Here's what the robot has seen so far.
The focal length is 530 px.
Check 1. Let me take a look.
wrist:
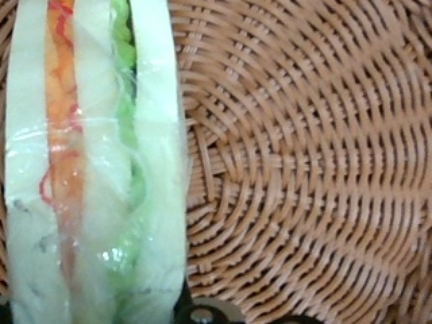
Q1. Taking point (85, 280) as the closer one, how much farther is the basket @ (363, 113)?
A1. 8.8 cm

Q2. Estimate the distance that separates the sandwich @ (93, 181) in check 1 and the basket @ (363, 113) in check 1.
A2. 12.0 cm

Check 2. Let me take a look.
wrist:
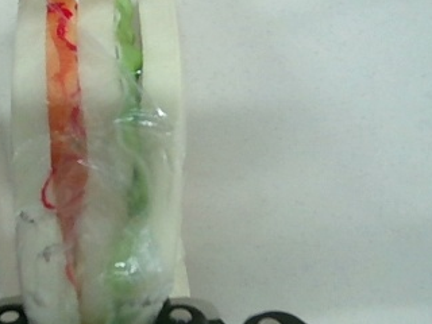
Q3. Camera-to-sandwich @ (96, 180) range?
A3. 12.4 cm

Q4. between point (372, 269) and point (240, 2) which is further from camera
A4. point (372, 269)

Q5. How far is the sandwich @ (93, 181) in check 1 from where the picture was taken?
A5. 12.3 cm

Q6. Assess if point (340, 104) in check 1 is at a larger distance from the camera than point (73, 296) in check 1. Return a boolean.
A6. true

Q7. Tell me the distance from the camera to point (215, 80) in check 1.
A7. 19.9 cm

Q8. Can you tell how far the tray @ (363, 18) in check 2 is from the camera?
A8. 20.7 cm

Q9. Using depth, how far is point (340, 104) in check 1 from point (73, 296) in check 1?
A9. 13.0 cm

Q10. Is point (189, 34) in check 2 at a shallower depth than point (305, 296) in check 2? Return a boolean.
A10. true

